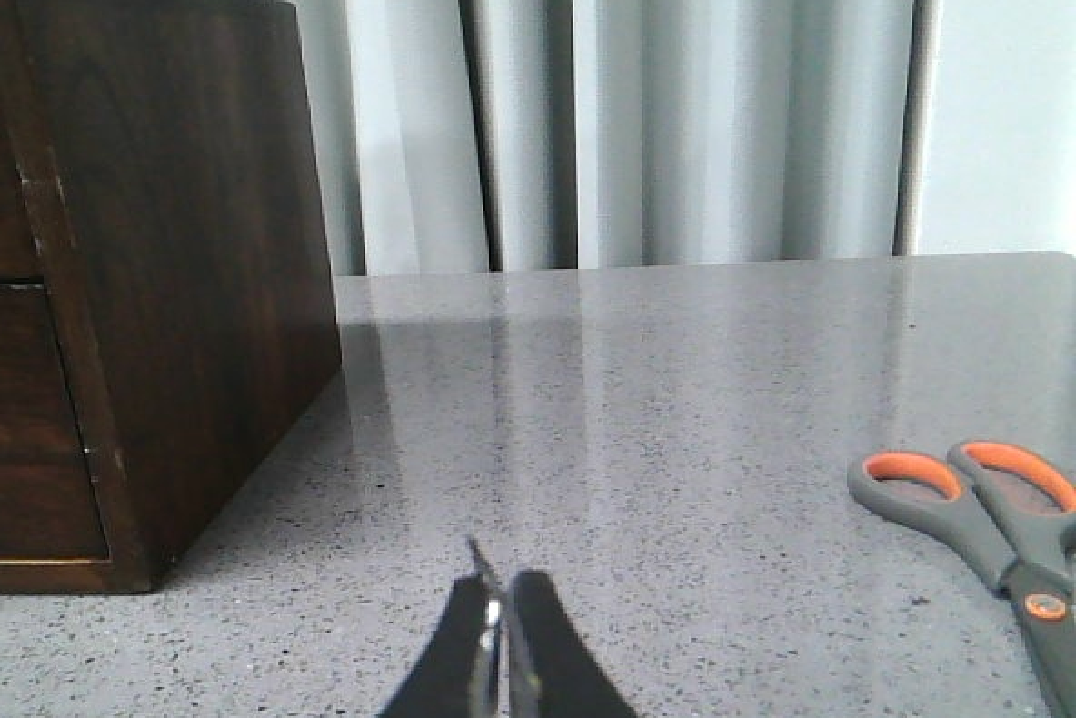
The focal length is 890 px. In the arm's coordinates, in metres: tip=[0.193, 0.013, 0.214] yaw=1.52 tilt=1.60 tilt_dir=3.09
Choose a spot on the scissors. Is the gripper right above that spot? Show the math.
Scissors: pixel (1013, 546)
Going straight down, the gripper lands: below the image
Error right in the image ≈ 0.164 m
Error up in the image ≈ 0.165 m
Image right, in the arm's axes = (cos(yaw), sin(yaw)) = (cos(1.52), sin(1.52)) = (0.051, 0.999)
Image up, in the arm's axes = (-sin(yaw), cos(yaw)) = (-0.999, 0.051)
Move = error right × image right + error up × image up = 0.164 × (0.051, 0.999) + 0.165 × (-0.999, 0.051) = (-0.156, 0.172) m
Goal = tip + move = (0.193, 0.013) + (-0.156, 0.172) = (0.037, 0.185) m
Distance to move = √((-0.156)² + 0.172²) = 0.232 m
Lined up (within 0.02 m)? 0.232 ≥ 0.02, so no
